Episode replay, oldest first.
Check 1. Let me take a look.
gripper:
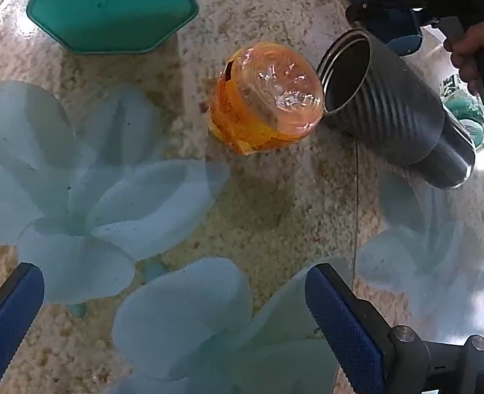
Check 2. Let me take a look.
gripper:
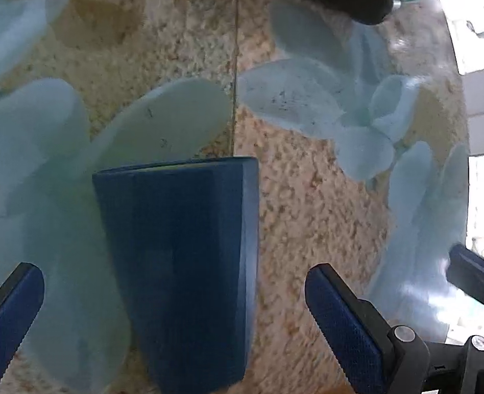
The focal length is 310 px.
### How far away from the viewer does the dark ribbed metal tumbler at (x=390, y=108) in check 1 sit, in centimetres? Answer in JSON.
{"value_cm": 19.7}

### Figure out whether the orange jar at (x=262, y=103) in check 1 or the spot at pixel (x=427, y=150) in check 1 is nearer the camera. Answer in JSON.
{"value": "orange jar at (x=262, y=103) in check 1"}

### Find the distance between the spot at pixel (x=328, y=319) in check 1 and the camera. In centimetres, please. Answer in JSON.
{"value_cm": 10.3}

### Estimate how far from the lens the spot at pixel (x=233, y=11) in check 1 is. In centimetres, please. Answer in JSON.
{"value_cm": 24.5}

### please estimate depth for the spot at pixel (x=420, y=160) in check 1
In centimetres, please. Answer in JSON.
{"value_cm": 23.4}

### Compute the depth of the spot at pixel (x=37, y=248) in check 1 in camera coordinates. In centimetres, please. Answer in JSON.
{"value_cm": 15.5}

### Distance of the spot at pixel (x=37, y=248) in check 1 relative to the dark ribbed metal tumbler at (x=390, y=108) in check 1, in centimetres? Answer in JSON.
{"value_cm": 24.7}

